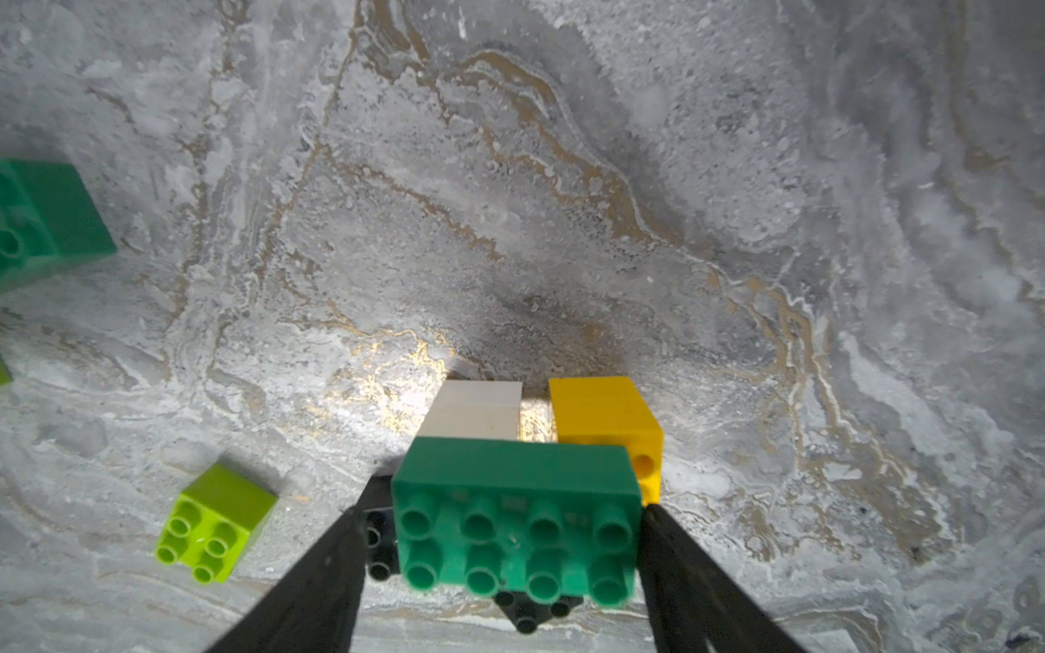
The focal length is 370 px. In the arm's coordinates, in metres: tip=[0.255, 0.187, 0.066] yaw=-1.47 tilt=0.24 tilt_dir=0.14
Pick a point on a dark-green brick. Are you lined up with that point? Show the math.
Dark-green brick: pixel (514, 509)
Going straight down, the gripper lands at: (509, 527)
Gap right in the image ≈ 0.002 m
Gap up in the image ≈ 0.009 m
Image right, in the arm's axes = (cos(yaw), sin(yaw)) = (cos(-1.47), sin(-1.47)) = (0.101, -0.995)
Image up, in the arm's axes = (-sin(yaw), cos(yaw)) = (0.995, 0.101)
Move = gap right × image right + gap up × image up = 0.002 × (0.101, -0.995) + 0.009 × (0.995, 0.101) = (0.009, -0.001) m
Target = tip + move = (0.255, 0.187) + (0.009, -0.001) = (0.264, 0.186) m
Distance to move = √(0.009² + (-0.001)²) = 0.009 m
Lined up (within 0.02 m)? 0.009 < 0.02, so yes
